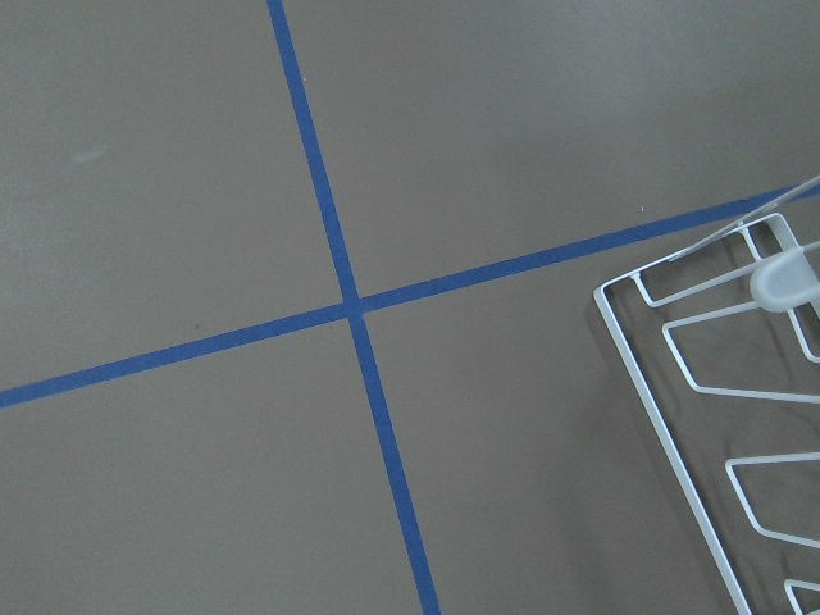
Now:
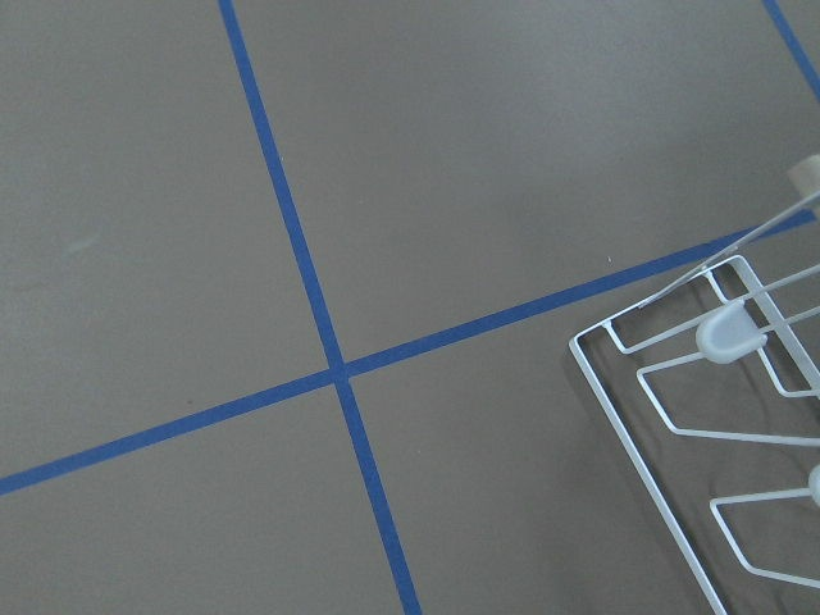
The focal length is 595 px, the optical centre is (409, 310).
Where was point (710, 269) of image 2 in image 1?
[747, 226]
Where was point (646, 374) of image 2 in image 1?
[671, 329]
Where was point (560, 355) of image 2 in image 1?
[583, 304]
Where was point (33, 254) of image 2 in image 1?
[37, 162]
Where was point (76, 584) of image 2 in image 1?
[72, 505]
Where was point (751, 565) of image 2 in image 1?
[761, 526]
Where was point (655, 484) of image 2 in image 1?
[671, 441]
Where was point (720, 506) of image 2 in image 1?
[736, 467]
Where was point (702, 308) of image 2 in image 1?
[734, 265]
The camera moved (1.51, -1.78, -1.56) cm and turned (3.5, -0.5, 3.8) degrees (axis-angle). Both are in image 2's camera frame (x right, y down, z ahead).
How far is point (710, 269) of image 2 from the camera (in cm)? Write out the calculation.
Same point in image 1: (747, 226)
Lens distortion: small
With the camera's turn undone = (747, 226) rotated by (-3.5, 0.5, -3.8) degrees = (746, 240)
Shift in x = 746 − 710 = 36 px
Pixels from centre = 746 − 409 = 337 px
Depth = (focal length × move right − pixels from centre × move ahead) / shift = (595 × 1.51 − 337 × (-1.56)) / 36 = (898.45 − (-525.72)) / 36 = 1424.17 / 36 = 39.6 cm
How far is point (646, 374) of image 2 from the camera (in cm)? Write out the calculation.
Same point in image 1: (671, 329)
Lens distortion: small
With the camera's turn undone = (671, 329) rotated by (-3.5, 0.5, -3.8) degrees = (680, 348)
Shift in x = 680 − 646 = 34 px
Pixels from centre = 680 − 409 = 271 px
Depth = (focal length × move right − pixels from centre × move ahead) / shift = (595 × 1.51 − 271 × (-1.56)) / 34 = (898.45 − (-422.76)) / 34 = 1321.21 / 34 = 38.9 cm
